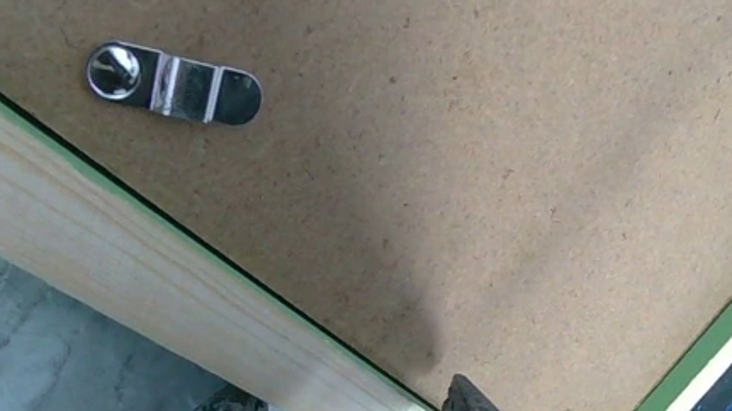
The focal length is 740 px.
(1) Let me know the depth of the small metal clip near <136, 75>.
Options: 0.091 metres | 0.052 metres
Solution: 0.091 metres
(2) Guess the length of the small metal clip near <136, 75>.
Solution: 0.023 metres
